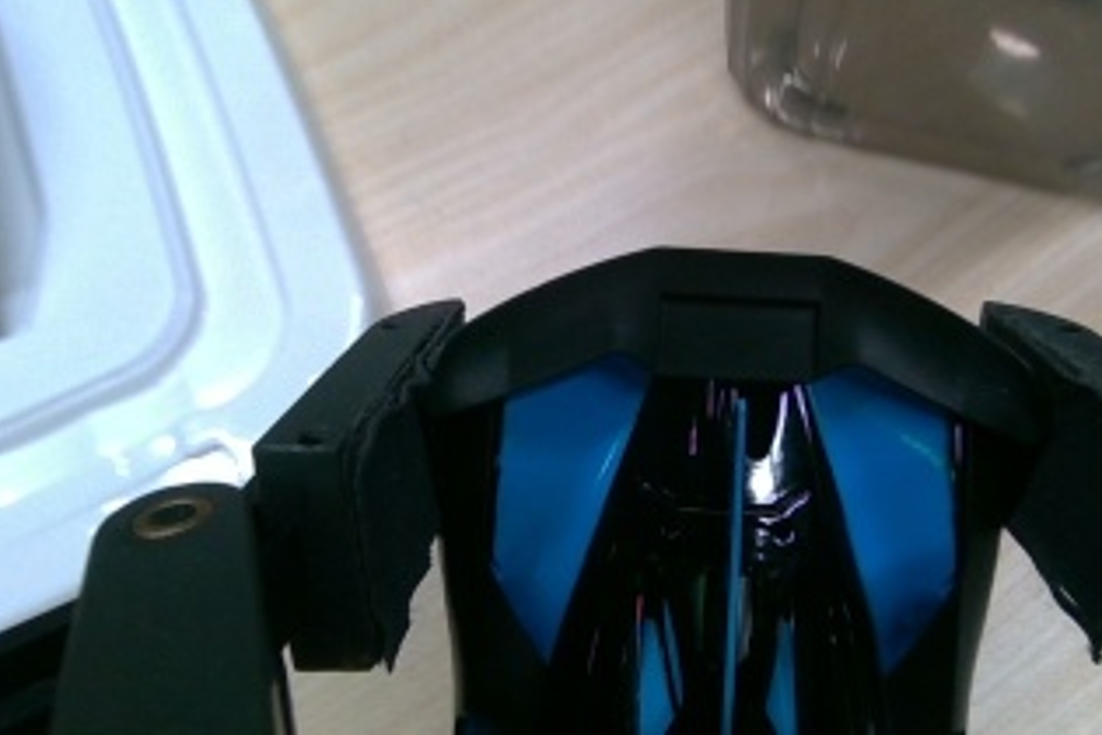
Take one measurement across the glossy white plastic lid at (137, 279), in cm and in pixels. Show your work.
True span ≈ 8.6 cm
Edge pixels: (1, 279), (362, 279)
Apparent span = 362 - 1 = 361 px
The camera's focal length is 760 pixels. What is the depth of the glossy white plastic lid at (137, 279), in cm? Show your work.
Depth = focal length × true span / apparent span = 760 × 8.6 / 361 = 18.1 cm
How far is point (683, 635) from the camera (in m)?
0.079
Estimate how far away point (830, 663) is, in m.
0.078
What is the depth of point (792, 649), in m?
0.078
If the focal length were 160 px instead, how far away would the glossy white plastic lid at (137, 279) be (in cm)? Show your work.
Depth = focal length × true span / apparent span = 160 × 8.6 / 361 = 3.8 cm
